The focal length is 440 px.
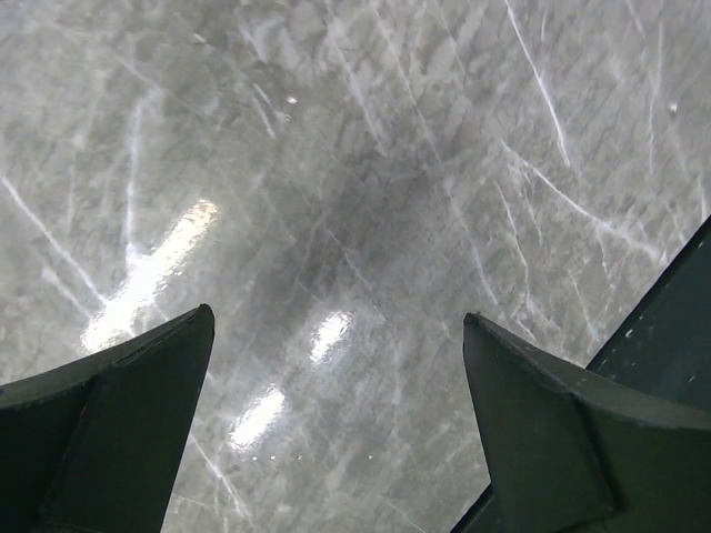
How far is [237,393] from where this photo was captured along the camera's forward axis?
25.3 centimetres

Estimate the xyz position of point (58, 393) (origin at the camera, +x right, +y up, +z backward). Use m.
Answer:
(-0.052, -0.022, -0.076)

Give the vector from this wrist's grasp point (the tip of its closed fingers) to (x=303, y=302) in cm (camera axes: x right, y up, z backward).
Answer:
(-2.3, -0.2, -10.4)

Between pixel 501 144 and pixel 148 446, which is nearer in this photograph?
pixel 148 446

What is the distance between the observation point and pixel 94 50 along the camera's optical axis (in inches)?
8.61

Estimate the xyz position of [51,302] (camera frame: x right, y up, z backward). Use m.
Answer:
(-0.161, -0.018, -0.229)

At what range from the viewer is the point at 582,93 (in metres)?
0.268

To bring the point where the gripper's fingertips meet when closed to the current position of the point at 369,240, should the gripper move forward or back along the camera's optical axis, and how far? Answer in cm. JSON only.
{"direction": "forward", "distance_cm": 10.6}

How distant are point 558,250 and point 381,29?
17.2cm

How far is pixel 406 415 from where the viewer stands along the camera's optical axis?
273 millimetres

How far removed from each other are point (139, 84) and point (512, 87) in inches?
8.28

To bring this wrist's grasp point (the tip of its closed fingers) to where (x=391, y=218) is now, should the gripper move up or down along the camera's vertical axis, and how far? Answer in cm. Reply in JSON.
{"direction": "up", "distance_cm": 4.8}

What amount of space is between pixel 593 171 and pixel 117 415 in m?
0.290

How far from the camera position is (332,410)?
0.264 metres

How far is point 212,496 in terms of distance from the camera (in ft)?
0.845

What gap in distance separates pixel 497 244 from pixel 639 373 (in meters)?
0.141

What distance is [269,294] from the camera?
24.9 centimetres

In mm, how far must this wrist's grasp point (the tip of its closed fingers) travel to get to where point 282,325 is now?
110

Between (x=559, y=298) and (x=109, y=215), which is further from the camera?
(x=559, y=298)

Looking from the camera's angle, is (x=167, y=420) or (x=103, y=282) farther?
(x=103, y=282)

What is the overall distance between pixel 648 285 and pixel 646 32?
162mm

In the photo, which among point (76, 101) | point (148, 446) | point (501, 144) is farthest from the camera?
point (501, 144)

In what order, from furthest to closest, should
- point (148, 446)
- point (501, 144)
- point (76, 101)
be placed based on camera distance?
point (501, 144) > point (76, 101) > point (148, 446)

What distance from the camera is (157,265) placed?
236 millimetres

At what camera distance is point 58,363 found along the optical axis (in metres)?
0.234

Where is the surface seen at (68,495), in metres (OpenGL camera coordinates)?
(-0.050, -0.040, -0.075)
